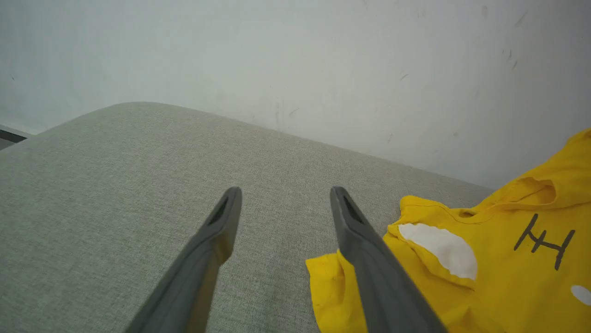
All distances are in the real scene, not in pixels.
> Could you work out the distance between pixel (256,107) and pixel (94,299)? Round it.
Straight line: 46 centimeters.
> does pixel (111,163) sit further than 60 centimeters away from the lens
Return a boolean.
False
> What depth does the camera see pixel (230,13) at? Round it.
45 centimeters.
> Estimate how far from the lens pixel (256,107) is. Round it.
Somewhere near 55 centimeters.
> Find the distance between pixel (74,25) and the camera. Round it.
About 52 centimeters.
> Find out if pixel (94,299) is farther than 10 centimeters from the camera
Return a boolean.
True
> Tell me the distance from the viewpoint to pixel (408,92). Round it.
Pixel (408,92) sits about 47 centimeters away.
> Estimate how far from the lens pixel (193,78) is. Round it.
The depth is 54 centimeters.
